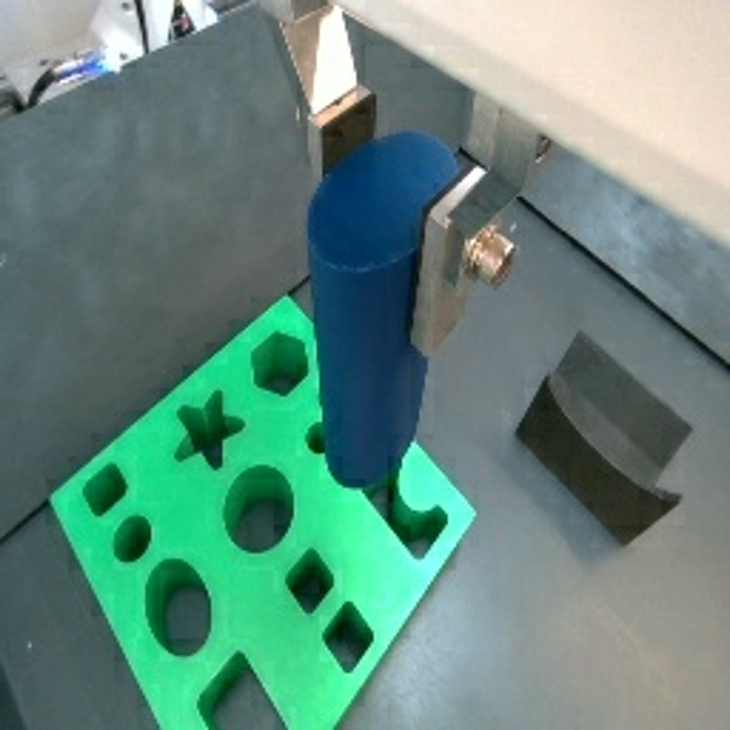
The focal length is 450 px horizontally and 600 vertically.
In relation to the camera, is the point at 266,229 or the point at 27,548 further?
the point at 266,229

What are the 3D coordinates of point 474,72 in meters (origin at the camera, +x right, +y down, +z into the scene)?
(0.020, -0.037, 0.075)

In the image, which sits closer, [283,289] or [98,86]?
[98,86]

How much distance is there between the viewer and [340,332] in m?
0.135

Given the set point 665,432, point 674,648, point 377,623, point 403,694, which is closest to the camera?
point 377,623

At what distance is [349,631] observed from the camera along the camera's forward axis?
0.351 meters

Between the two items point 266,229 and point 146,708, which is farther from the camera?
point 266,229

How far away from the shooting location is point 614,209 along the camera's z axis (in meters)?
0.527

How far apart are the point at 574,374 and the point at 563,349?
38 millimetres

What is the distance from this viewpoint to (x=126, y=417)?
0.418 meters

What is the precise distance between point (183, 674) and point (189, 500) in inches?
3.63

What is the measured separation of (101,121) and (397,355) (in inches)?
13.61

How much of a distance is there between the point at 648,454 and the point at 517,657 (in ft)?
0.691

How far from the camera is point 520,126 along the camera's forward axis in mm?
95

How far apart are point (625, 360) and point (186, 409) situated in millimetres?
462

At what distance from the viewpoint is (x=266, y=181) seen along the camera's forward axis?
0.477 metres

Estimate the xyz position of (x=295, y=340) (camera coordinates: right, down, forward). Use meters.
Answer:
(-0.058, -0.019, 0.420)

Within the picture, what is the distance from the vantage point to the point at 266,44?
453mm

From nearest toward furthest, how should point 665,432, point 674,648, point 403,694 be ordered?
point 403,694 < point 674,648 < point 665,432

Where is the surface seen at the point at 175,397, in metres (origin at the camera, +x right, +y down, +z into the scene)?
(-0.155, 0.019, 0.382)

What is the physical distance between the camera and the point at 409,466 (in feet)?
1.205

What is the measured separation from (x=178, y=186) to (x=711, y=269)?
0.552m

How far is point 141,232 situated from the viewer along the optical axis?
0.401 metres
